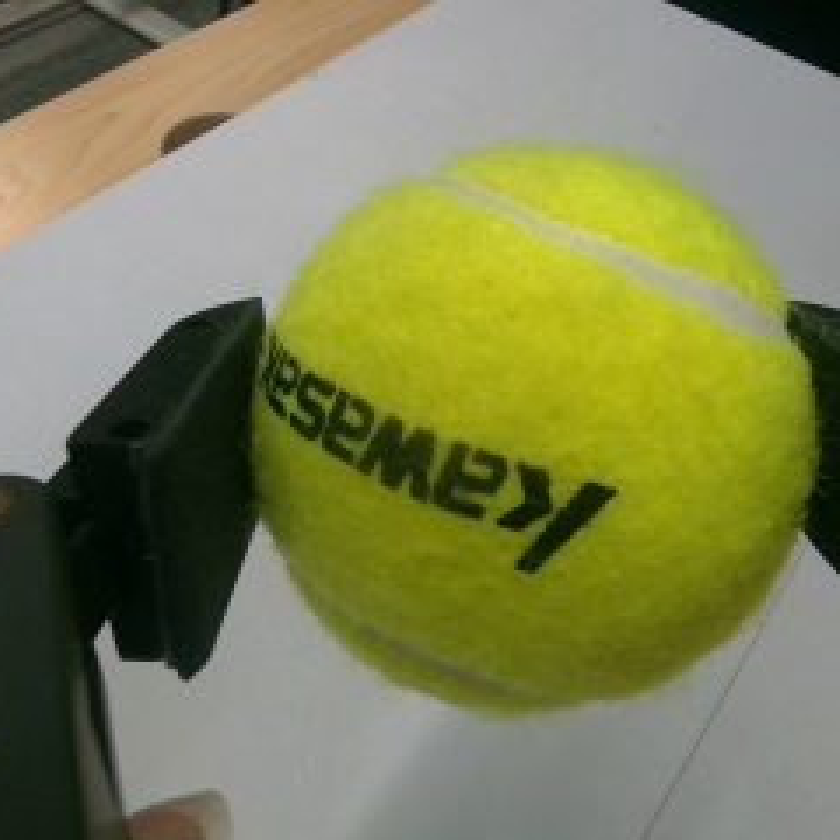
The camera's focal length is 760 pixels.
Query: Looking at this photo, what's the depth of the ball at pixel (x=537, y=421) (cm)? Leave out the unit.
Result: 7.8
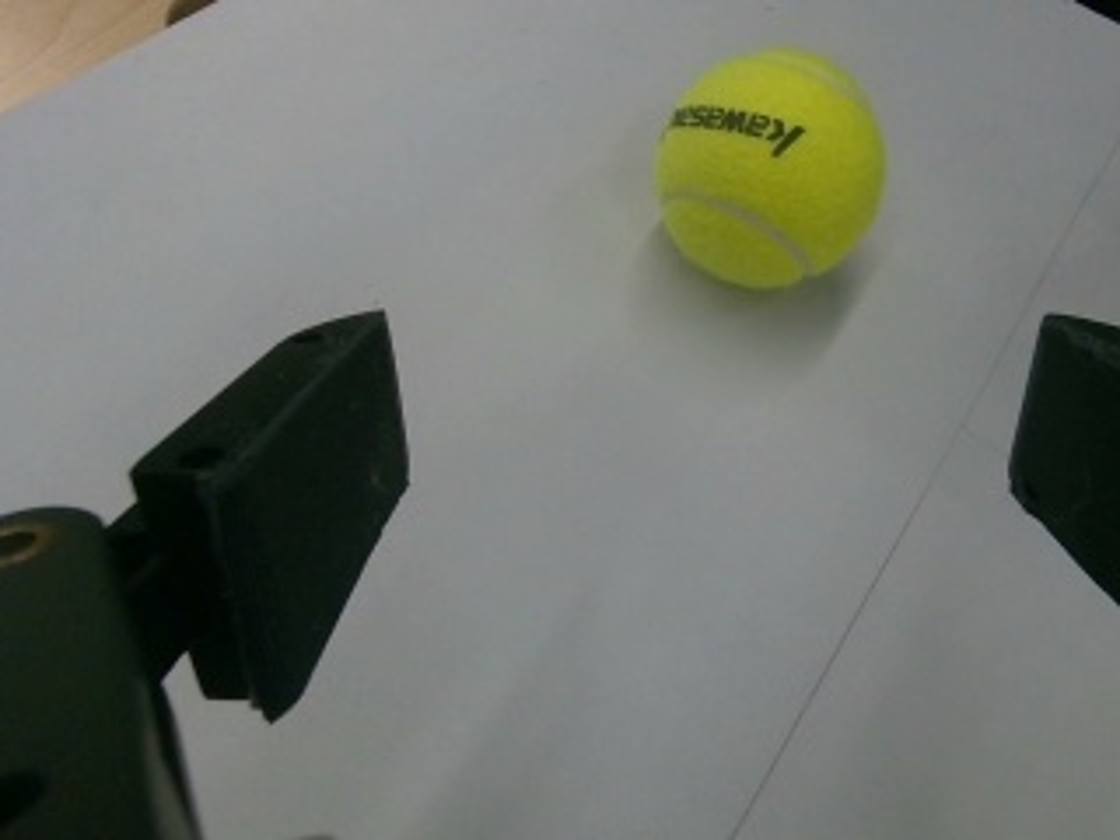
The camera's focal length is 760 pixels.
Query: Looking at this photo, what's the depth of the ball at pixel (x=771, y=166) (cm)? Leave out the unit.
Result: 19.5
